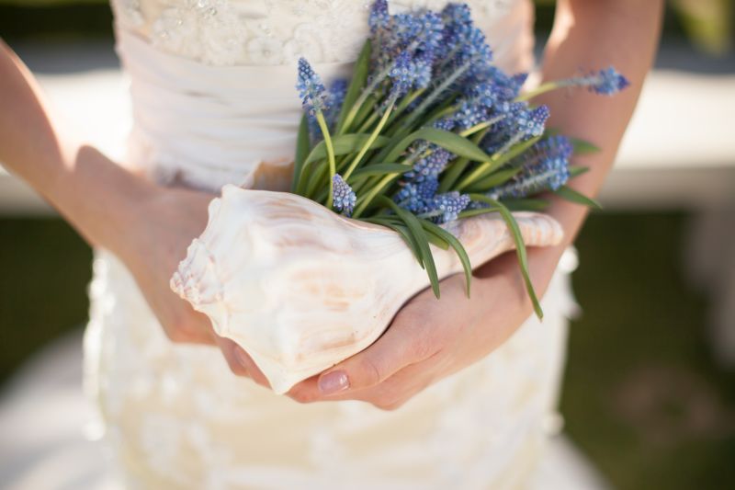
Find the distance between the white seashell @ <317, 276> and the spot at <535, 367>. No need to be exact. 0.31 m
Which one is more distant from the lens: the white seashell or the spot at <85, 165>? the spot at <85, 165>
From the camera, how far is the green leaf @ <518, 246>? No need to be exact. 0.69 m
